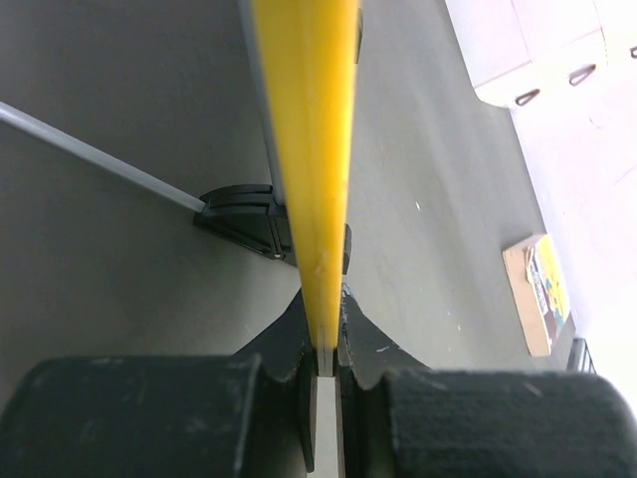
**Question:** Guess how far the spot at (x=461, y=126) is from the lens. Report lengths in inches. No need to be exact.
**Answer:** Approximately 18 inches.

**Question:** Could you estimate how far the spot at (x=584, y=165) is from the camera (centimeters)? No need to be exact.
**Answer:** 69 centimeters or so.

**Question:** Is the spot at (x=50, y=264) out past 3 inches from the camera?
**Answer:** yes

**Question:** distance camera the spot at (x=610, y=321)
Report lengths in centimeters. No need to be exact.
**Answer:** Looks like 72 centimeters.

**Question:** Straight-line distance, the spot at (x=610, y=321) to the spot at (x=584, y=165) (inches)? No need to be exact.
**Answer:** Roughly 12 inches.

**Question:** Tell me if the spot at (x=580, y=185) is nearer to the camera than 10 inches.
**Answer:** no

